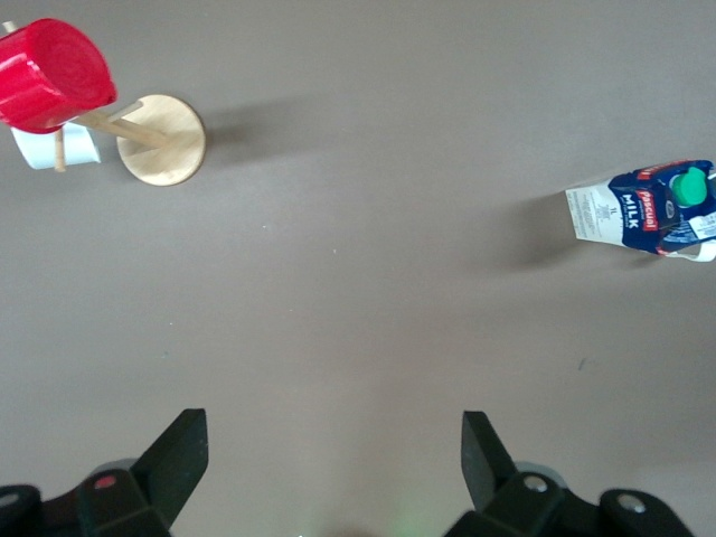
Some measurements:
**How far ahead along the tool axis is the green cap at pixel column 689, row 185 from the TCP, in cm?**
26.5

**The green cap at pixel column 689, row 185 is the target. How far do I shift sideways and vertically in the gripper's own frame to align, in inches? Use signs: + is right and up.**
12.9, 4.9

